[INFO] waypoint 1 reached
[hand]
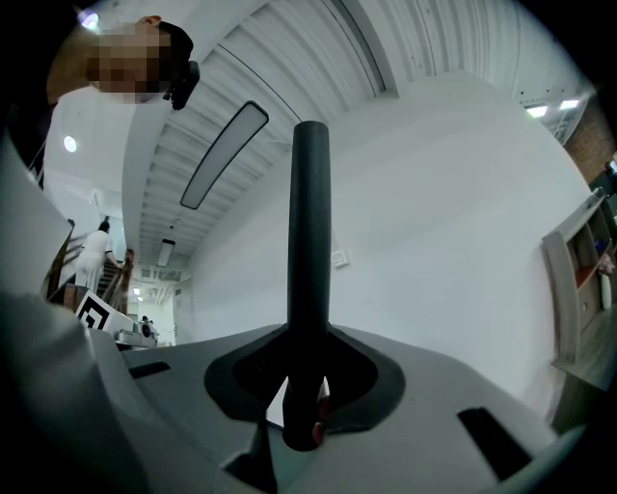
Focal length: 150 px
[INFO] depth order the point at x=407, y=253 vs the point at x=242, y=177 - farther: the point at x=242, y=177
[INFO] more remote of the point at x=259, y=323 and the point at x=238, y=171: the point at x=238, y=171
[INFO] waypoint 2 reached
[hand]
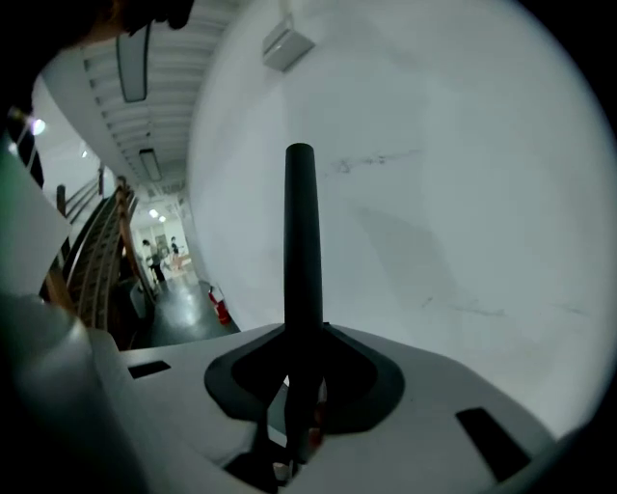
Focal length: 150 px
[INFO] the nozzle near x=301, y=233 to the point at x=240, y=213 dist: 0.39 meters
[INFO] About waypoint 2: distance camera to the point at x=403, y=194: 0.12 meters
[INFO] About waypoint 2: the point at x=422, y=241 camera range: 0.12 meters
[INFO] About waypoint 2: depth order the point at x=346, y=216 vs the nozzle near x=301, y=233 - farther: the point at x=346, y=216
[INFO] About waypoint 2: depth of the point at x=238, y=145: 0.33 meters
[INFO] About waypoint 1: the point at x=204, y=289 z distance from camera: 1.84 meters
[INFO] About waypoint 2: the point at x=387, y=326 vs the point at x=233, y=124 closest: the point at x=387, y=326
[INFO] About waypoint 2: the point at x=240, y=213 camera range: 0.42 meters
